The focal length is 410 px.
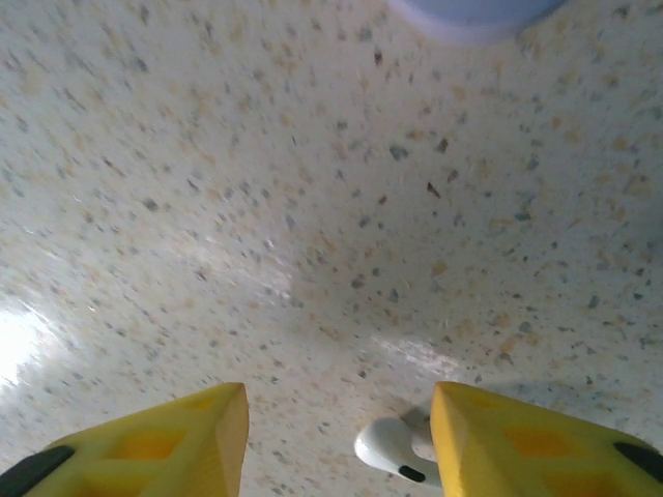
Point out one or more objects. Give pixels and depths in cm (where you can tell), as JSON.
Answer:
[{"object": "speckled table", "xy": [259, 207], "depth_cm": 10.7}, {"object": "white earbud", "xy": [394, 447], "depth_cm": 10.6}, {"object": "lilac case", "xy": [471, 8]}]

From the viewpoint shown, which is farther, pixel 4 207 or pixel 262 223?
pixel 4 207

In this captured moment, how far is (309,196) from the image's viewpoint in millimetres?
103

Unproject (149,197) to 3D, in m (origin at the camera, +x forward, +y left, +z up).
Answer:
(0.114, 0.052, 0.016)

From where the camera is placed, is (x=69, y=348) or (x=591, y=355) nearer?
(x=591, y=355)

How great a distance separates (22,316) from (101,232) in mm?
52

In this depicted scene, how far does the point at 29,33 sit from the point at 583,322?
6.33 inches

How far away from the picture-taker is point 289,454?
12.9 cm

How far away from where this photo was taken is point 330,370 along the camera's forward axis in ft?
0.38

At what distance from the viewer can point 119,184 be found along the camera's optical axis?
0.12 meters

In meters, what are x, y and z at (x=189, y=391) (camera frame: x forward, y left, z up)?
(0.132, 0.047, -0.045)

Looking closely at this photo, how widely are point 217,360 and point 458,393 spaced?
2.95 inches

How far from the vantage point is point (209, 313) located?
0.396 ft

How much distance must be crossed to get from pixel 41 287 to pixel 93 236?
0.03 m

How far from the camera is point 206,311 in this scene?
12.1cm

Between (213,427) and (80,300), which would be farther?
(80,300)

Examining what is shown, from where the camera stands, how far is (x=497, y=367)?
10.3cm

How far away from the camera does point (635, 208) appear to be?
0.280 ft
